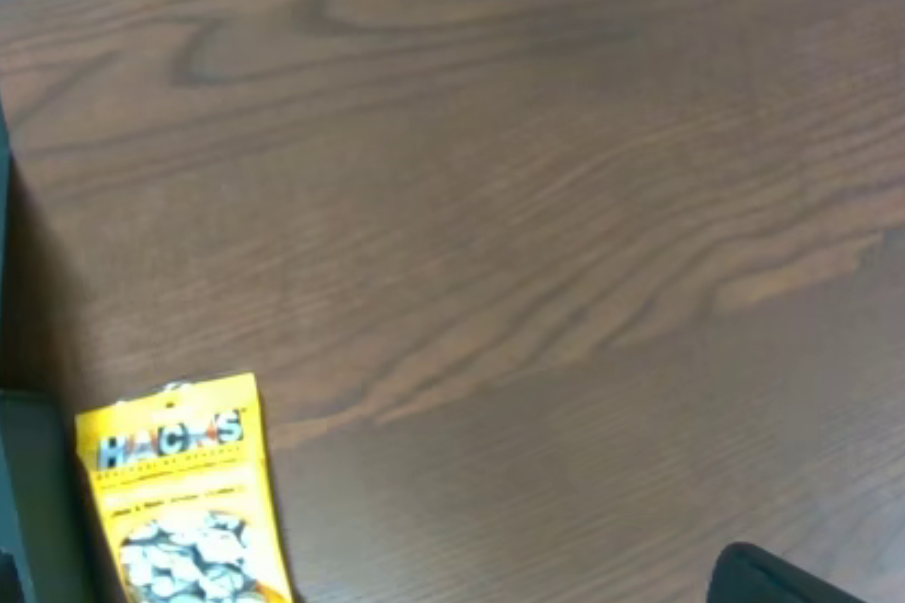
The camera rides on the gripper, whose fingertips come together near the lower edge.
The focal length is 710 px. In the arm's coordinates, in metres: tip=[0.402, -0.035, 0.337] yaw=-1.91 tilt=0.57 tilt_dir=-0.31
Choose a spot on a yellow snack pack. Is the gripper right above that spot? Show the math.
Yellow snack pack: pixel (169, 446)
Where the gripper would land: (366, 479)
Gap right in the picture ≈ -0.118 m
Gap up in the picture ≈ 0.019 m
Picture right, in the arm's axes = (cos(yaw), sin(yaw)) = (cos(-1.91), sin(-1.91)) = (-0.333, -0.943)
Picture up, in the arm's axes = (-sin(yaw), cos(yaw)) = (0.943, -0.333)
Move = gap right × picture right + gap up × picture up = -0.118 × (-0.333, -0.943) + 0.019 × (0.943, -0.333) = (0.057, 0.105) m
New position = tip + move = (0.402, -0.035) + (0.057, 0.105) = (0.459, 0.070) m
Length of the move = √(0.057² + 0.105²) = 0.119 m
Lined up (within 0.02 m)? 0.119 ≥ 0.02, so no
